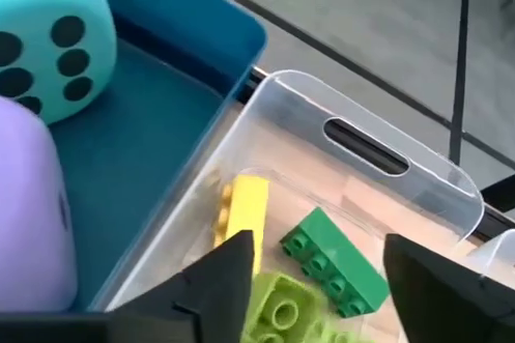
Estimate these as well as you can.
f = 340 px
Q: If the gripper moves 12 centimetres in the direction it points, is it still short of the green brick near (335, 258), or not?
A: no
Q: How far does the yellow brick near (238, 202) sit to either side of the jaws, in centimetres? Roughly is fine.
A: left 4 centimetres
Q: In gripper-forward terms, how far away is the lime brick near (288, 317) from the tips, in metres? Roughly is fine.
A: about 0.03 metres
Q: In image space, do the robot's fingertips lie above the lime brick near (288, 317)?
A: yes
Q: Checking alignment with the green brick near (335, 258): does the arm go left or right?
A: right
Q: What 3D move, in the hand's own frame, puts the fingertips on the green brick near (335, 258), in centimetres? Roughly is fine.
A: right 2 centimetres; down 5 centimetres; forward 7 centimetres
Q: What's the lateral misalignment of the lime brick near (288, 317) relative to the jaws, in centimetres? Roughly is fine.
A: left 1 centimetre
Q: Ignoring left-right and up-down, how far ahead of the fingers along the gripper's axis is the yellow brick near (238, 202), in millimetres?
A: about 70 millimetres
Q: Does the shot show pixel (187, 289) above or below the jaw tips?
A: below
